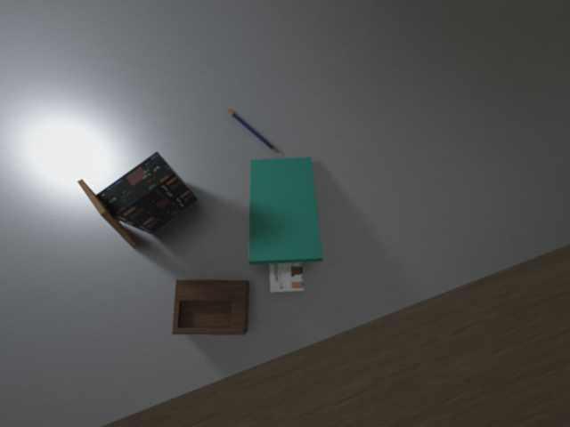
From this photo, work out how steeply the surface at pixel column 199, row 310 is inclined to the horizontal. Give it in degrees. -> 0
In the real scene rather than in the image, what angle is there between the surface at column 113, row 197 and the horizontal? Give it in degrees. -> 0
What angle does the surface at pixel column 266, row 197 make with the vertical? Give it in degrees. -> 68
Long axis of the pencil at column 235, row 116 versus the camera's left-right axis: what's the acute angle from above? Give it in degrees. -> 42
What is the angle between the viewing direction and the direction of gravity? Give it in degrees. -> 12
